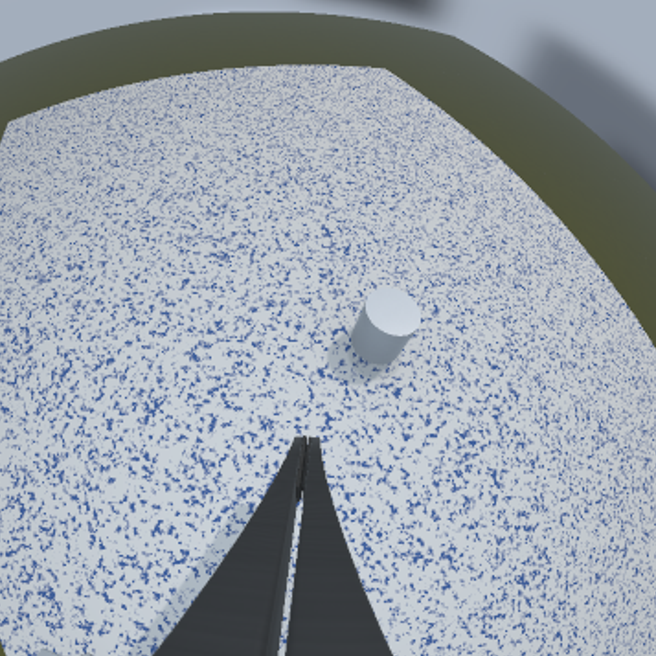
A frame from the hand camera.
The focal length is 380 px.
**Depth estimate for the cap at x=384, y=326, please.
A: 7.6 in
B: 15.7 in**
A

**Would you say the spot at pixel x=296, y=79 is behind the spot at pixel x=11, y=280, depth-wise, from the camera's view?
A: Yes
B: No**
A

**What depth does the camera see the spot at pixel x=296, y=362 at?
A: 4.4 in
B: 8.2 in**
B

